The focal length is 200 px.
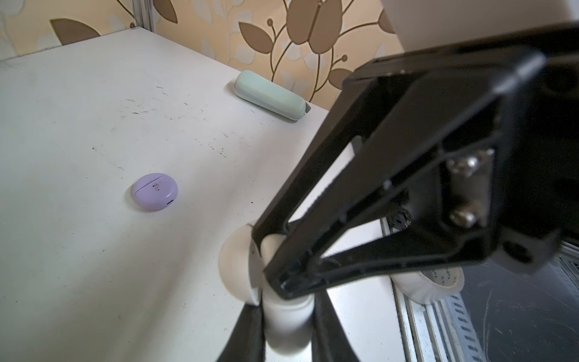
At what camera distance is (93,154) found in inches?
11.14

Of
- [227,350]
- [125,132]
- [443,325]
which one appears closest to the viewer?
[227,350]

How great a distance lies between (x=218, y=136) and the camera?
15.33 inches

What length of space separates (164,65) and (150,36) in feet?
0.487

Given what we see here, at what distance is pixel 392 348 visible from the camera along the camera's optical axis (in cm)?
25.3

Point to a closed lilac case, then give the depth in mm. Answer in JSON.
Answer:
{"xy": [154, 192], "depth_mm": 256}

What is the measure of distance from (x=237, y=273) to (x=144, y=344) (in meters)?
0.190

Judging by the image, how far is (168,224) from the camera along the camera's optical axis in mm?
257

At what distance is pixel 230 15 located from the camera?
57.7cm

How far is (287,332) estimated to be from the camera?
0.073m

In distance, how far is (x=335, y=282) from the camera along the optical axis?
0.073 metres

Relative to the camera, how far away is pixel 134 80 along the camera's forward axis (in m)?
0.413

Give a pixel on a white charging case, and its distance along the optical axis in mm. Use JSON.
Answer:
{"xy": [288, 329], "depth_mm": 73}

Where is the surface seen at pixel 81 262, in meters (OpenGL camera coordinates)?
(-0.212, -0.079, -0.205)

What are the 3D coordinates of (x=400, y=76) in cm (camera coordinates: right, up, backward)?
(4.0, 3.5, -7.3)

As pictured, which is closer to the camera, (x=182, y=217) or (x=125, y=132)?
(x=182, y=217)

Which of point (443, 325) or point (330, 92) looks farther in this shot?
point (330, 92)

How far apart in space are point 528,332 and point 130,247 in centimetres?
60.3

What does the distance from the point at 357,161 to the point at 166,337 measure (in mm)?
238
